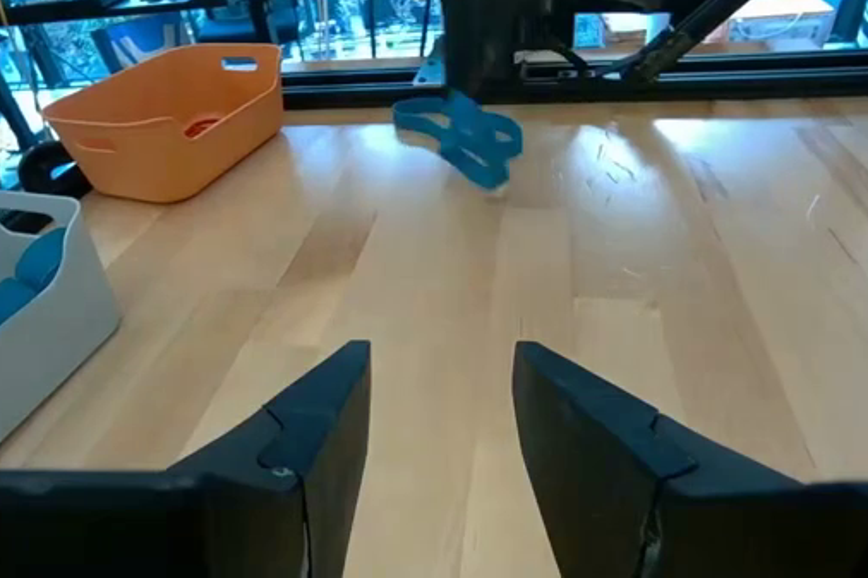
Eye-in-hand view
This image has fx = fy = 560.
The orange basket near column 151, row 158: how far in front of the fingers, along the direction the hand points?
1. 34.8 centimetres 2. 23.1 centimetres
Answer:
1.
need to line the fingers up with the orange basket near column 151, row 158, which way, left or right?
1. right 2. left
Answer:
2.
